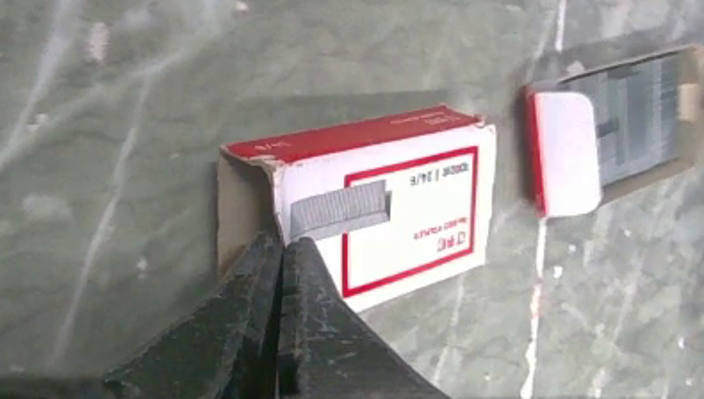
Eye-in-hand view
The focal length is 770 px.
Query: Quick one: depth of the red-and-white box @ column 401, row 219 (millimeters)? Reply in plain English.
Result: The camera sees the red-and-white box @ column 401, row 219 at a depth of 170 mm.
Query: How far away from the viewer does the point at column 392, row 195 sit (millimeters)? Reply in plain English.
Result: The point at column 392, row 195 lies at roughly 167 mm from the camera.
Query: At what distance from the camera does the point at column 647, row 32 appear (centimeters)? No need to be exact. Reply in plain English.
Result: The point at column 647, row 32 appears at a camera distance of 25 cm.
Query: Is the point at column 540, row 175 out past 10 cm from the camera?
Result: Yes.
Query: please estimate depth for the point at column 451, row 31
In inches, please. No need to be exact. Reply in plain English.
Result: From where the picture was taken, the point at column 451, row 31 is about 8 in away.
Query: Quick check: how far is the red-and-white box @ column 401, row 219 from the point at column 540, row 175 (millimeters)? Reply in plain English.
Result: The red-and-white box @ column 401, row 219 and the point at column 540, row 175 are 67 mm apart.
